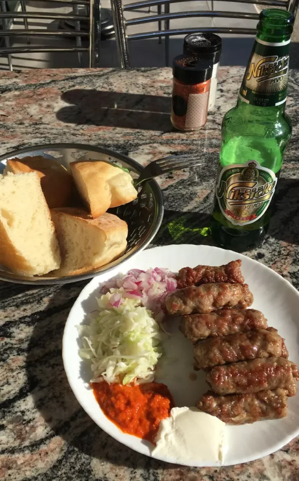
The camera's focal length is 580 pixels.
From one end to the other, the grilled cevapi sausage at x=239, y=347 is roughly 0.074m.
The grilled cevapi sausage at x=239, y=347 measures 0.023m across.
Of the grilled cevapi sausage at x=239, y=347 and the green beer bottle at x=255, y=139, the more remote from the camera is the green beer bottle.
